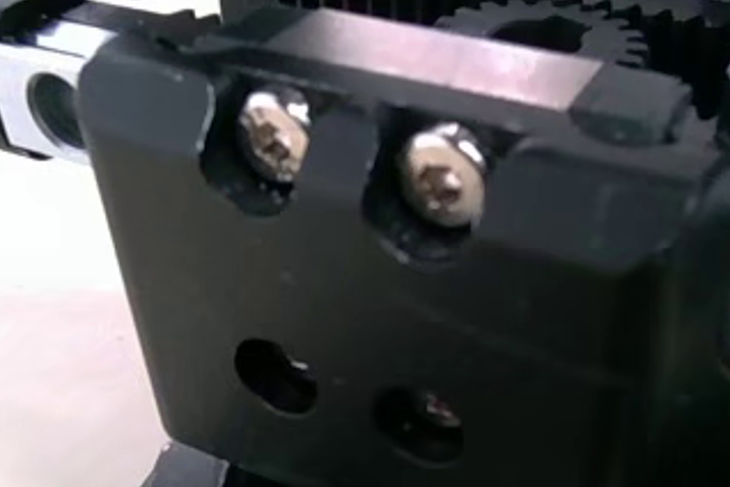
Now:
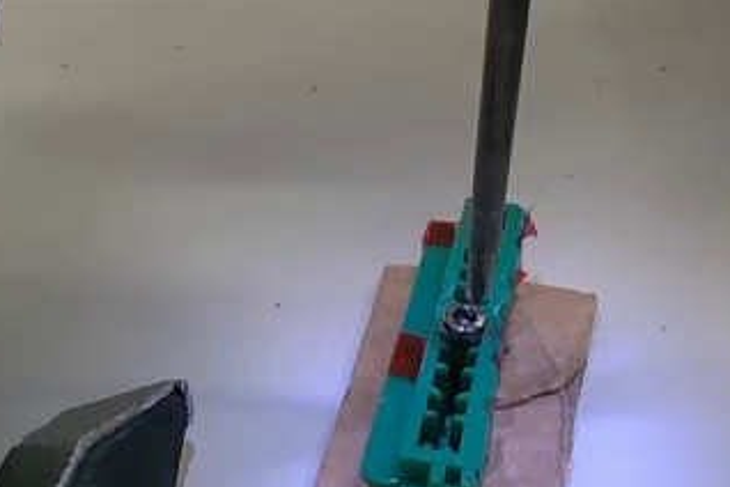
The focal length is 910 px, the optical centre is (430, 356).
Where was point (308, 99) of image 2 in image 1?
out of view
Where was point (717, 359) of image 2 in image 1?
out of view
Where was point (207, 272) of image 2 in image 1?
out of view
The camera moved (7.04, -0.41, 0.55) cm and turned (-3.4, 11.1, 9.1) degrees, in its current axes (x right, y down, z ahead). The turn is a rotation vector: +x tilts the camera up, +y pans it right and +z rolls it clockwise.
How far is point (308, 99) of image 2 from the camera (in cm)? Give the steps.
In image 1: out of view, so can't triangulate
Depth ≈ 15.8 cm
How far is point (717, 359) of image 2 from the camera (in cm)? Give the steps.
In image 1: out of view, so can't triangulate
Depth ≈ 11.5 cm
